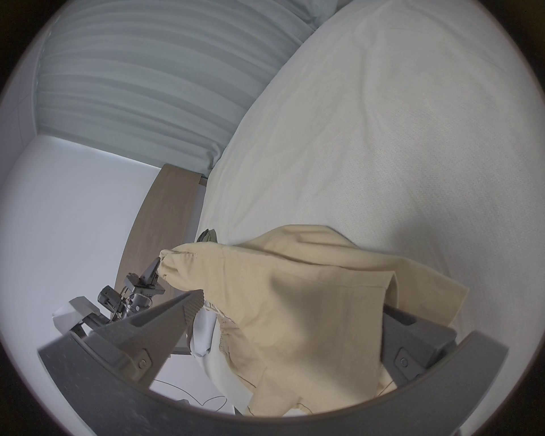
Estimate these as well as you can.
[request] Report the depth value at the surface at x=186, y=172.
[reply] Approximately 126.5 centimeters
[request] Let me know the depth of the surface at x=383, y=118.
[reply] Approximately 12.2 centimeters
[request] If I drew a straight line from the surface at x=186, y=172 to the surface at x=303, y=131, how long would it be?
[reply] Approximately 136.6 centimeters
[request] If I'm looking through this camera, how far away is the surface at x=331, y=244?
[reply] Approximately 13.5 centimeters
[request] Range to the surface at x=206, y=201?
[reply] Approximately 101.0 centimeters
[request] am i right that the surface at x=197, y=176 is further from camera than the surface at x=303, y=131
[reply] Yes
